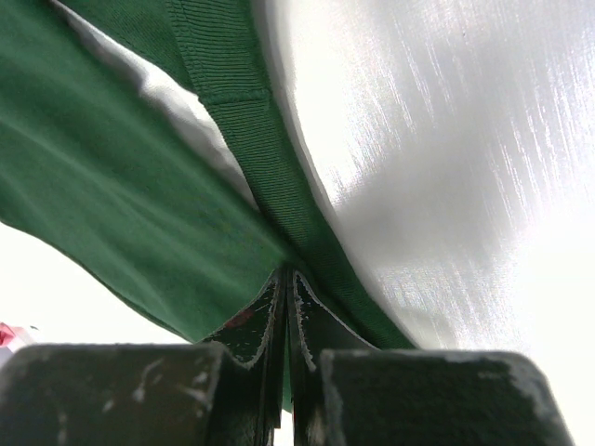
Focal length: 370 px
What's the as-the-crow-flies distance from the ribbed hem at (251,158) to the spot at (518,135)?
about 7.4 cm
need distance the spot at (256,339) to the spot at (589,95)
about 8.4 cm
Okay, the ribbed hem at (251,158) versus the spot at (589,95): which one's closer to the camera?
the spot at (589,95)
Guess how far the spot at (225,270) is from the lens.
about 15.3 cm
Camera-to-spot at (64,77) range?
about 13.8 cm
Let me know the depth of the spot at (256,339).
about 7.8 cm
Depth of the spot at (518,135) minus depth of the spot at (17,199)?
about -13.5 cm
